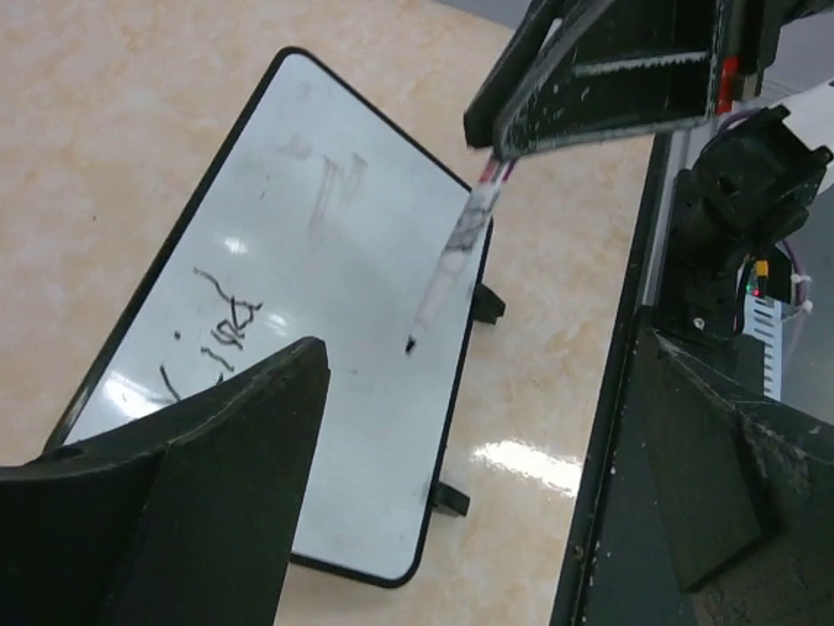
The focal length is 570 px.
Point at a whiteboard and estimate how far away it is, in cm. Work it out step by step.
Pixel: (322, 213)
Edges: (169, 237), (452, 394)
Apparent size = √((452 - 169)² + (394 - 237)²) = 324 px
Real size ≈ 20.6 cm
Depth = focal length × real size / apparent size = 570 × 20.6 / 324 = 36.2 cm
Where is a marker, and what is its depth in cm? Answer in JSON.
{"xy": [477, 210], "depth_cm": 19.8}
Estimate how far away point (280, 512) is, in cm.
11.6
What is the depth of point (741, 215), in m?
0.42
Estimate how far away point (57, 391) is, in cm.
37.8
